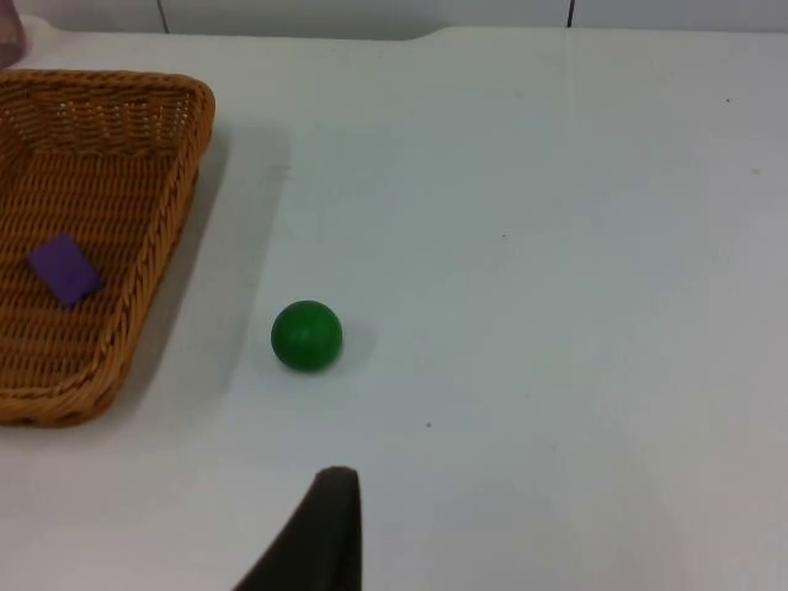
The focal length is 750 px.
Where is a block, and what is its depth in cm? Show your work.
Position in the image: (65, 270)
Edge pixels: (44, 243), (85, 297)
Apparent size = sqrt((85 - 44)^2 + (297 - 243)^2) = 68 px
Physical size ≈ 4.2 cm
Distance = focal length * physical size / apparent size = 750 * 4.2 / 68 = 46.3 cm
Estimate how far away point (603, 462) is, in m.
0.427
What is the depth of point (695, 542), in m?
0.396
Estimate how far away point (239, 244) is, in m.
0.550
